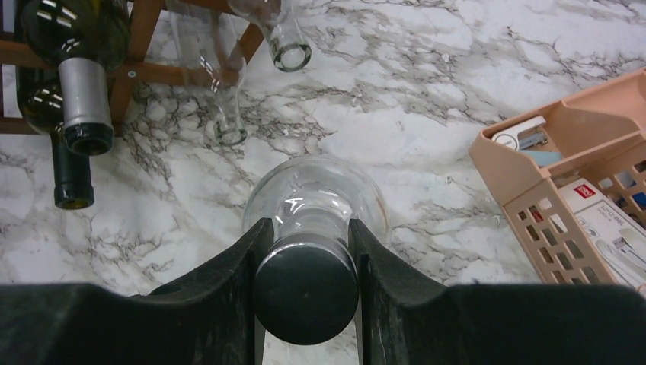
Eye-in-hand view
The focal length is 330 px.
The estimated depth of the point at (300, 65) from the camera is 25.2 centimetres.
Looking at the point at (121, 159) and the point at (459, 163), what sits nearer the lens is the point at (459, 163).
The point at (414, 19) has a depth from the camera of 40.6 centimetres.
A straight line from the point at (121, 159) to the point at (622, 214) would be 50.8 centimetres long.
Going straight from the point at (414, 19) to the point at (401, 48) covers 4.6 centimetres.
